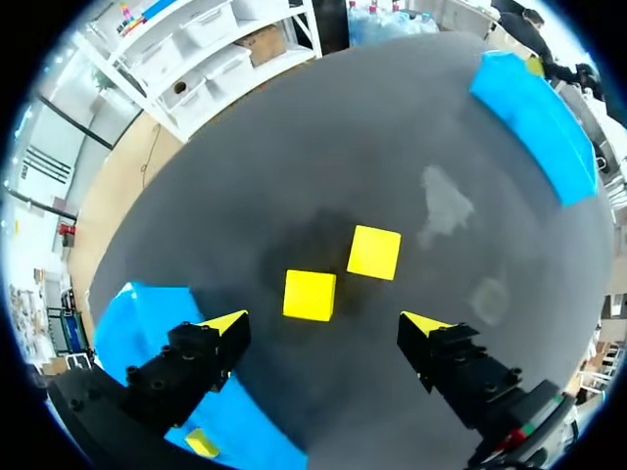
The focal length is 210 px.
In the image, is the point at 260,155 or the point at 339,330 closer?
the point at 339,330

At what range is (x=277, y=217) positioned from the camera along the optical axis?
0.560ft

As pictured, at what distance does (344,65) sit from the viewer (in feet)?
0.673

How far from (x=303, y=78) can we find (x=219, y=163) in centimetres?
15.2

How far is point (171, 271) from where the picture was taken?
174 millimetres

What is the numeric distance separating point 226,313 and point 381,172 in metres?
0.184

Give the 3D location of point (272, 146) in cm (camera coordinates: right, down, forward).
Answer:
(-5.0, -9.3, 18.7)

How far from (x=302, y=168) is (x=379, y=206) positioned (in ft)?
0.248

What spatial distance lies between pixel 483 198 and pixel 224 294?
25.8 centimetres

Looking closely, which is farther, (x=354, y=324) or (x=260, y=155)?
(x=260, y=155)

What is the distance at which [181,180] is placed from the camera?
7.68 inches

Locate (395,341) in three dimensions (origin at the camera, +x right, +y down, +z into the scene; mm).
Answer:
(57, 80, 141)

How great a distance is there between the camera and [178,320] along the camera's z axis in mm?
124

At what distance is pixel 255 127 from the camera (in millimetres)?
195

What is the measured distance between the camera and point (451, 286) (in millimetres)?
143

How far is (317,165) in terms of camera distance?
17.6 cm

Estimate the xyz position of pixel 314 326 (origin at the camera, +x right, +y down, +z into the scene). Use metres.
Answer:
(-0.006, 0.068, 0.151)

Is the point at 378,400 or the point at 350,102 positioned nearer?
the point at 378,400

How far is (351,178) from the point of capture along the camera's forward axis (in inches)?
6.70

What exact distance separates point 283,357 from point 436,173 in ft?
0.687

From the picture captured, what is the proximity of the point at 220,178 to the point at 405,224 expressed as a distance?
0.181 metres
